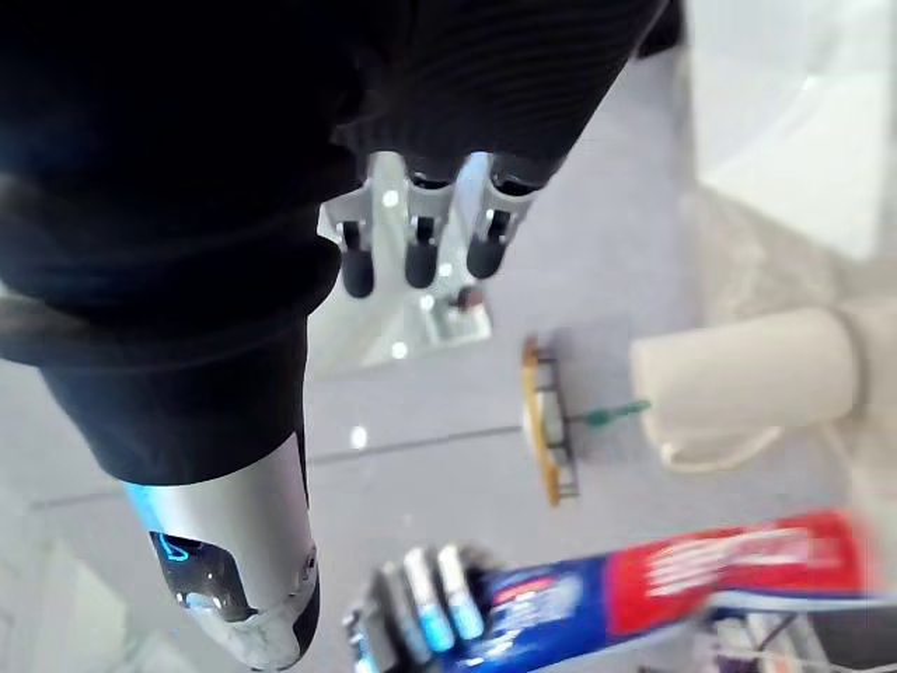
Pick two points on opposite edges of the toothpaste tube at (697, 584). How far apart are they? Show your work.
True size: about 19.3 cm
Endpoints: (488, 626), (871, 551)
Apparent size = sqrt((871 - 488)^2 + (626 - 551)^2) = 390 px
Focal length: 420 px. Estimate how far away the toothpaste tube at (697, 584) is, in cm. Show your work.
Depth = focal length * true size / apparent size = 420 * 19.3 / 390 = 20.8 cm
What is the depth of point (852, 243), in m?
0.237
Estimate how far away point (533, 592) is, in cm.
23.0
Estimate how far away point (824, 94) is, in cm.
34.8
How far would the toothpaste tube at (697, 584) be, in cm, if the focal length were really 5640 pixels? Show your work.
Depth = focal length * true size / apparent size = 5640 * 19.3 / 390 = 279.1 cm
